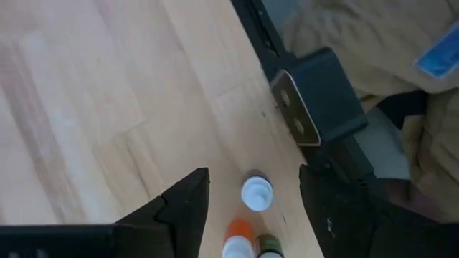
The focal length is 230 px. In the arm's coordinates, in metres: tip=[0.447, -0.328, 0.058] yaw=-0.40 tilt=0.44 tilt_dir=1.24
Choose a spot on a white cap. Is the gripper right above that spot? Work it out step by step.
White cap: pixel (257, 188)
Spot straight below the gripper: (248, 165)
Error right in the picture ~ 0.002 m
Error up in the picture ~ -0.011 m
Picture right, in the arm's axes = (cos(yaw), sin(yaw)) = (cos(-0.40), sin(-0.40)) = (0.921, -0.389)
Picture up, in the arm's axes = (-sin(yaw), cos(yaw)) = (0.389, 0.921)
Move = error right * picture right + error up * picture up = 0.002 * (0.921, -0.389) + (-0.011) * (0.389, 0.921) = (-0.002, -0.011) m
New position = tip + move = (0.447, -0.328) + (-0.002, -0.011) = (0.445, -0.339) m
Length of the move = sqrt((-0.002)**2 + (-0.011)**2) = 0.011 m
Lined up (within 0.02 m)? 0.011 < 0.02, so yes
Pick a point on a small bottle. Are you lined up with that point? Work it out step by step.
Small bottle: pixel (239, 239)
Spot straight below the gripper: (248, 165)
Error right in the picture ~ -0.007 m
Error up in the picture ~ -0.041 m
Picture right, in the arm's axes = (cos(yaw), sin(yaw)) = (cos(-0.40), sin(-0.40)) = (0.921, -0.389)
Picture up, in the arm's axes = (-sin(yaw), cos(yaw)) = (0.389, 0.921)
Move = error right * picture right + error up * picture up = -0.007 * (0.921, -0.389) + (-0.041) * (0.389, 0.921) = (-0.022, -0.035) m
New position = tip + move = (0.447, -0.328) + (-0.022, -0.035) = (0.425, -0.363) m
Length of the move = sqrt((-0.022)**2 + (-0.035)**2) = 0.041 m
Lined up (within 0.02 m)? 0.041 >= 0.02, so no
